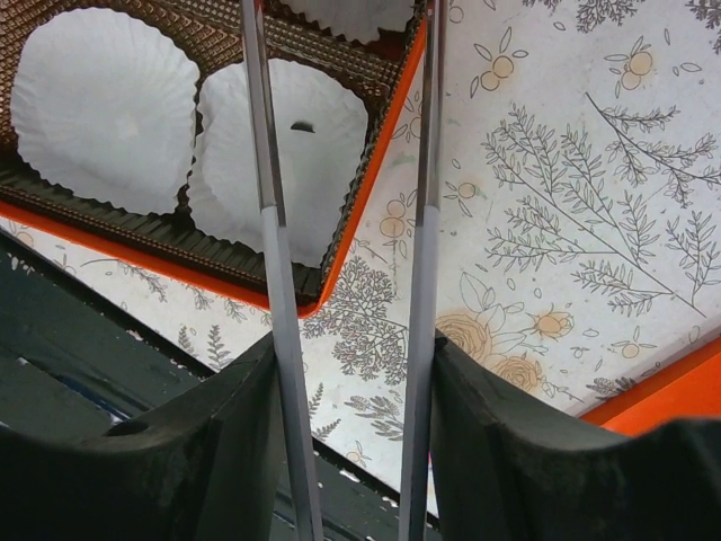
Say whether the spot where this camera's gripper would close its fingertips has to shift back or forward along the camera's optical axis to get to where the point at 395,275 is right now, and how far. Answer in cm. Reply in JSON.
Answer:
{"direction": "forward", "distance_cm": 11.7}

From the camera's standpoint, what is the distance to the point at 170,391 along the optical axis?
1.005 feet

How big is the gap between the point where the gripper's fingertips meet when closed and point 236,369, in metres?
0.050

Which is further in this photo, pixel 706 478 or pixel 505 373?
pixel 505 373

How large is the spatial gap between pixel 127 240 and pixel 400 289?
0.454 ft

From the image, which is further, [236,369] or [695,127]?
[695,127]

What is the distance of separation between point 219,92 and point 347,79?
0.061m

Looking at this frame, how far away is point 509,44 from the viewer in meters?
0.220

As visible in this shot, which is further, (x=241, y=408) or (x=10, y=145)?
(x=10, y=145)

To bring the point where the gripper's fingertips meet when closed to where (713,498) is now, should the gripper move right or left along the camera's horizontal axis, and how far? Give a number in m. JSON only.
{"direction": "right", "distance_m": 0.024}

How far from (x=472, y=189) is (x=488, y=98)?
0.044 metres

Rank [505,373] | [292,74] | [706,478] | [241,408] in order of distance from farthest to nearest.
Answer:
[505,373] > [292,74] > [241,408] > [706,478]

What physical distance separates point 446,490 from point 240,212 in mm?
182

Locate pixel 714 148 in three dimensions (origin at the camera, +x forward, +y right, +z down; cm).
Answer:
(22.9, 16.8, -5.8)

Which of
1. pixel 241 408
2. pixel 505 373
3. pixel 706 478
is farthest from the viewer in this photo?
pixel 505 373

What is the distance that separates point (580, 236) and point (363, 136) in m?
0.122

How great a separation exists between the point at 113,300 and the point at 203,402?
0.757ft

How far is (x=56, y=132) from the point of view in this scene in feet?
0.784

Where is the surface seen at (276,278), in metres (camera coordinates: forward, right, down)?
(0.128, -0.022, 0.002)

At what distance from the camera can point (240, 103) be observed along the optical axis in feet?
0.756

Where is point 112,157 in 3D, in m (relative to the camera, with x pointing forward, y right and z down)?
(0.242, -0.124, -0.057)

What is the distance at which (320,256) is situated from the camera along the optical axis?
25.1cm

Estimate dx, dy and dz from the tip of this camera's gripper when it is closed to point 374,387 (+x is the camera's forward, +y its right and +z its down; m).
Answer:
(0.144, 0.010, 0.050)

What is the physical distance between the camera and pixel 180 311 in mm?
285

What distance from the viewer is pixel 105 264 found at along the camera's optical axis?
10.92 inches

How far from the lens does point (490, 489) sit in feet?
0.225

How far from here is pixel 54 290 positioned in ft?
0.936
